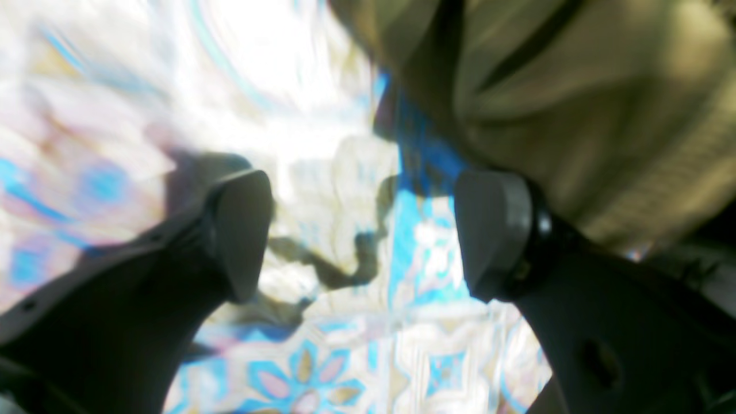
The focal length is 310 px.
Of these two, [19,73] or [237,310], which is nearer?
[19,73]

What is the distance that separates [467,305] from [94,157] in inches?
7.70

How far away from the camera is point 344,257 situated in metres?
0.155

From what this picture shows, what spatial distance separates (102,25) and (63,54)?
1.5cm

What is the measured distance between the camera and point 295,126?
0.132 meters

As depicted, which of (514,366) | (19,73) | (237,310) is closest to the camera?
(19,73)

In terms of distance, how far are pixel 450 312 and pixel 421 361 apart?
0.114ft

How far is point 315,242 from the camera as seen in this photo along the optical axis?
148mm

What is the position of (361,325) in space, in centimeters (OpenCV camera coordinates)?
(-0.7, 6.2, 16.9)

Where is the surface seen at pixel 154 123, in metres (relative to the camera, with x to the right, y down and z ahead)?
(-0.080, -0.032, 0.113)

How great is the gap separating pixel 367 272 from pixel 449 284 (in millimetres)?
55

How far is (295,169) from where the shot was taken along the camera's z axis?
13.6 centimetres

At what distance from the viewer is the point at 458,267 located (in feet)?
0.607

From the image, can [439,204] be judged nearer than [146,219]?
No

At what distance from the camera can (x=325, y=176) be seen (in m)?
0.142

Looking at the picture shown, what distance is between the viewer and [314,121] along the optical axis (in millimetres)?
135

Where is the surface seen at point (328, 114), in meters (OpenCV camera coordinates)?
(-0.020, -0.042, 0.136)

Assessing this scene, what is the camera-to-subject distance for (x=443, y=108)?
0.473 feet

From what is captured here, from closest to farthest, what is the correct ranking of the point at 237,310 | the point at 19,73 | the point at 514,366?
1. the point at 19,73
2. the point at 237,310
3. the point at 514,366

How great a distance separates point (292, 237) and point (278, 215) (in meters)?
0.012

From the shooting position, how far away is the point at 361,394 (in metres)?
0.180

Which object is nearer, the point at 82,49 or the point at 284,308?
the point at 82,49
